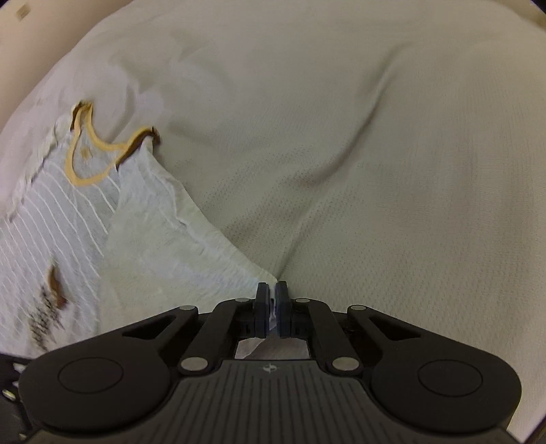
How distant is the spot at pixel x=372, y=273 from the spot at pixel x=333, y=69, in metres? approx. 0.217 metres
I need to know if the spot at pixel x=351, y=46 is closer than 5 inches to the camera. no
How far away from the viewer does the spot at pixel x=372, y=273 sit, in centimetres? approx. 15.6 centimetres
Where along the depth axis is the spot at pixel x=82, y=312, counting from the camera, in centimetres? approx. 20.5 centimetres
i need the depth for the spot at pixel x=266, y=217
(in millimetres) approx. 189 millimetres
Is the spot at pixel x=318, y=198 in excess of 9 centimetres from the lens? yes
